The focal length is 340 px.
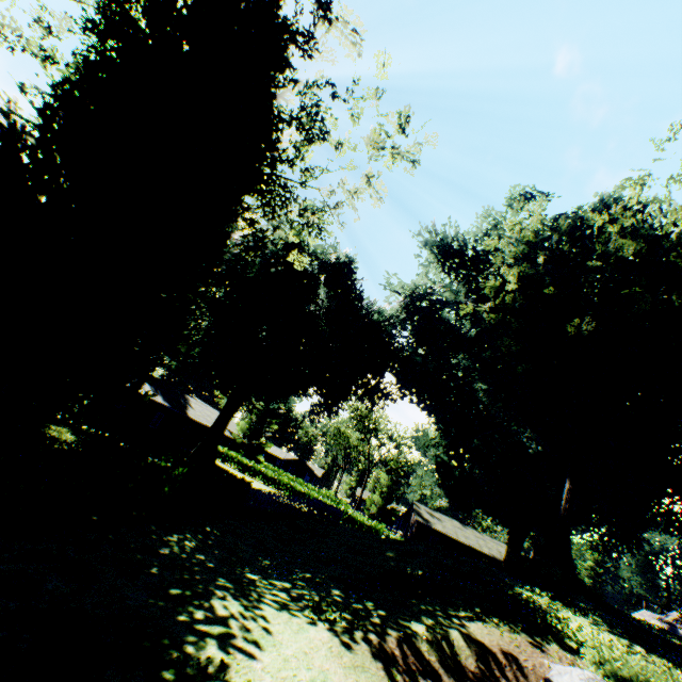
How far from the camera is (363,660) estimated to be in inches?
270

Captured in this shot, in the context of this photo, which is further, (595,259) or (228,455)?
(228,455)

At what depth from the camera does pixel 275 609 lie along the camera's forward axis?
26.2 feet

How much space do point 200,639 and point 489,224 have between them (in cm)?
3462

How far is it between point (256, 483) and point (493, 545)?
32.8 m

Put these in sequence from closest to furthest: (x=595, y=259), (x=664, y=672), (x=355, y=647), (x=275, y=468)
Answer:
(x=355, y=647), (x=664, y=672), (x=595, y=259), (x=275, y=468)

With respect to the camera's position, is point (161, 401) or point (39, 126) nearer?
point (39, 126)

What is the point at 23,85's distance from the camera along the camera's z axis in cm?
1137

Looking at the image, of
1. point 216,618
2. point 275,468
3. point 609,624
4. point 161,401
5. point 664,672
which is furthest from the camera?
point 275,468

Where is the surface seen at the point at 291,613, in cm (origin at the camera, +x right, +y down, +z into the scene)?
(-116, 639, 801)

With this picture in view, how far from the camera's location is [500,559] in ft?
137

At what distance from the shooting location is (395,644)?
809 cm

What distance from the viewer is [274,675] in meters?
5.44

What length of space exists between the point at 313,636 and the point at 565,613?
12129mm

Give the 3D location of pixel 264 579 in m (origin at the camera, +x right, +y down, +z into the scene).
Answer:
(-2.25, 7.03, 10.06)

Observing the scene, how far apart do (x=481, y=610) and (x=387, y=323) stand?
27.9 metres

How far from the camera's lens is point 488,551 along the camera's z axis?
42.9m

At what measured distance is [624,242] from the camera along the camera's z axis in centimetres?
1989

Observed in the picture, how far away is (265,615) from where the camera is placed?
24.6ft

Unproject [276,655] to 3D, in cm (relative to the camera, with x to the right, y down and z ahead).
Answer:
(-113, 553, 598)

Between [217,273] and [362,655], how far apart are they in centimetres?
1589

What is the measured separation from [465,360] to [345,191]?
23.5m

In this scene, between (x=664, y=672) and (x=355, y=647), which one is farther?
(x=664, y=672)
